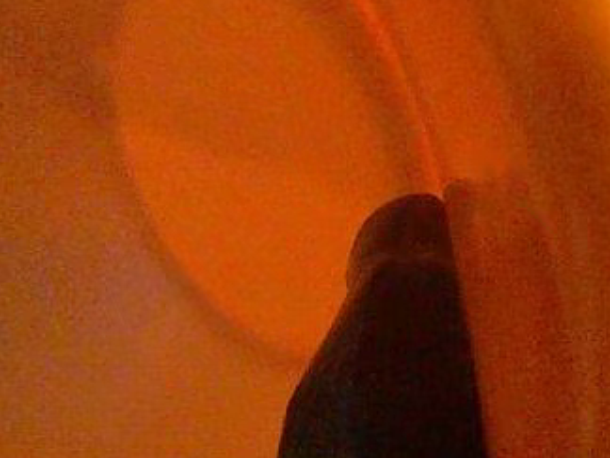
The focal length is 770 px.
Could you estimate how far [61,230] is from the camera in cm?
16.7

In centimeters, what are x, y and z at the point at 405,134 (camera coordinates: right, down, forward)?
(1.4, -1.3, 10.7)

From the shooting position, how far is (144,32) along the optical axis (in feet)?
0.453

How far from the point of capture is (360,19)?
0.106 m

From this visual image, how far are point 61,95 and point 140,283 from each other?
0.041m

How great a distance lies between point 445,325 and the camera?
6.4 centimetres

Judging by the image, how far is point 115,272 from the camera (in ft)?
0.545

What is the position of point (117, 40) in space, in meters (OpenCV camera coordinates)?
(-0.034, -0.034, 0.142)

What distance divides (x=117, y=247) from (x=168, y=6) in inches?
2.16

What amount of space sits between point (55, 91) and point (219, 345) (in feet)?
0.194

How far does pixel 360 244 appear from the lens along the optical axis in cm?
8.8

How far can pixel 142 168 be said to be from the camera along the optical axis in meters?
0.156

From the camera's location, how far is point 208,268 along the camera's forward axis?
0.157 meters

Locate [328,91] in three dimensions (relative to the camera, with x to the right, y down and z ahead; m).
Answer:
(0.004, -0.021, 0.118)

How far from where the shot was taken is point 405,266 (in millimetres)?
71

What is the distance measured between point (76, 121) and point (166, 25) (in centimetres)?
3.3

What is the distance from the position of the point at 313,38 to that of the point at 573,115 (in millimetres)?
67
